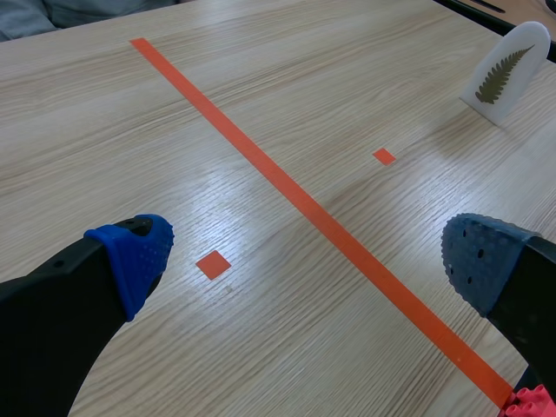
[INFO] real distance the spot at pixel [120, 29] to the spot at pixel [127, 301]: 478mm
[INFO] closer one (the spot at pixel [201, 387], the spot at pixel [127, 301]): the spot at pixel [127, 301]
[INFO] the spot at pixel [120, 29] or the spot at pixel [245, 298] farther away: the spot at pixel [120, 29]
[INFO] real distance the spot at pixel [181, 387] to the spot at pixel [447, 129]: 387mm
[INFO] measured depth of the spot at pixel [447, 129]: 405mm
[INFO] farther item, the spot at pixel [181, 387] vs the spot at pixel [4, 197]: the spot at pixel [4, 197]
